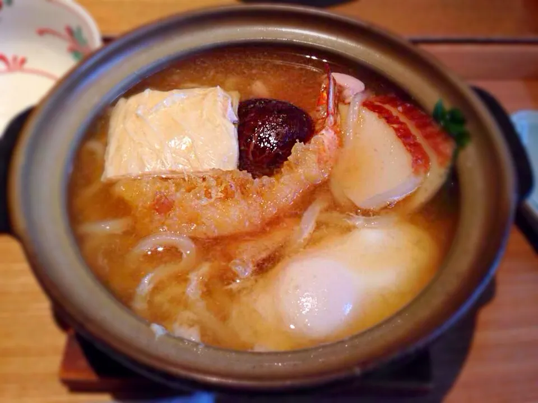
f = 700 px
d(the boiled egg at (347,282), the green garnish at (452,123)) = 0.09m.
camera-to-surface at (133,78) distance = 0.35m.
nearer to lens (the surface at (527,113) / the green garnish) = The green garnish.
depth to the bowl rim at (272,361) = 0.27m.
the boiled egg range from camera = 0.31m.
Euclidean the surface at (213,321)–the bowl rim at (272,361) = 0.05m.
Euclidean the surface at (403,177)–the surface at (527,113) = 0.16m.
